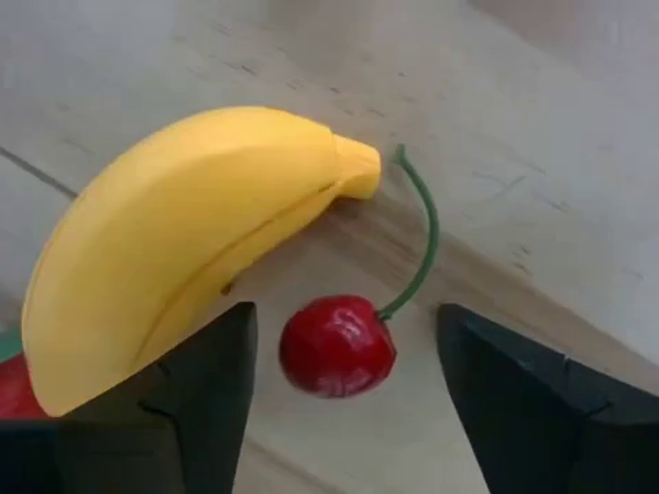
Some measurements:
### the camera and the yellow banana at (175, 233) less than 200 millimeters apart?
yes

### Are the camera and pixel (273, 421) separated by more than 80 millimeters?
yes

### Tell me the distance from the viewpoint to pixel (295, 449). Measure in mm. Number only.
121

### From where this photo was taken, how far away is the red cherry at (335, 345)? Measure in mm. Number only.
92

